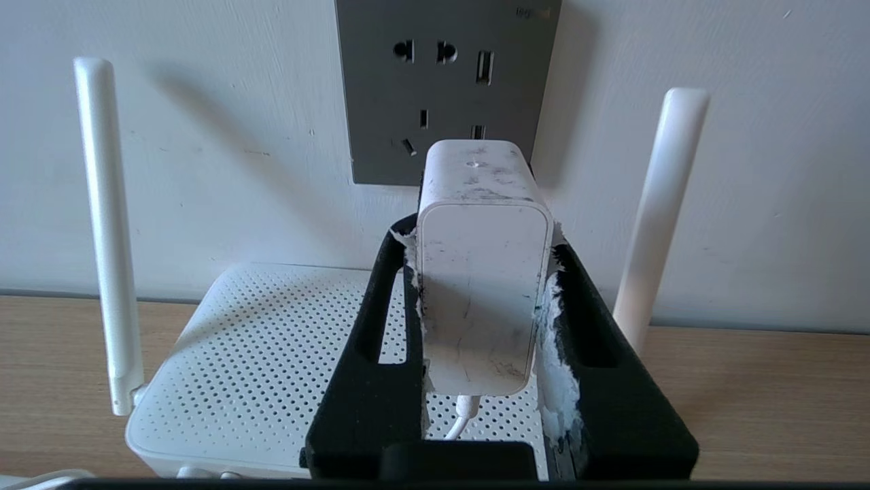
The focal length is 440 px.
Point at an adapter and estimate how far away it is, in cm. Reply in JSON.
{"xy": [482, 272], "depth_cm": 10.0}
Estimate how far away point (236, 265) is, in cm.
28.5
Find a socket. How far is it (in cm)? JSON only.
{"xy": [444, 89], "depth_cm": 20.0}
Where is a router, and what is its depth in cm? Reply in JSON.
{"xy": [272, 367], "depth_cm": 23.4}
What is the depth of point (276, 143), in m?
0.231
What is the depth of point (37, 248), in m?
0.281
